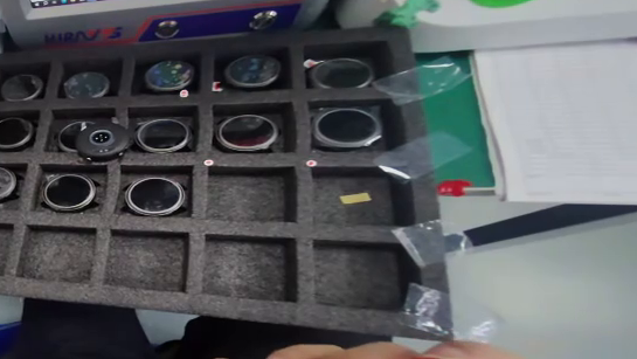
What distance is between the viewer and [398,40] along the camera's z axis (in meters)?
0.416

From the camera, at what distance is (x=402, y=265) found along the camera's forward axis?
0.334 metres

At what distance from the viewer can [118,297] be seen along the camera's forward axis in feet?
0.772

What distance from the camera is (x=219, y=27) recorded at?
395 millimetres

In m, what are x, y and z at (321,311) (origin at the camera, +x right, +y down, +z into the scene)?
(0.010, 0.109, 0.279)

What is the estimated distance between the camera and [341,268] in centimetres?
31.8

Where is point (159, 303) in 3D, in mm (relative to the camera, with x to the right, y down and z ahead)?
(-82, 106, 244)

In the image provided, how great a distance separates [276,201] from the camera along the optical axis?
33.3cm

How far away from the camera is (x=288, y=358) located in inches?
5.69

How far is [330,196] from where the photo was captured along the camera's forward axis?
1.137 feet

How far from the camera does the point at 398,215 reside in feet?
1.147
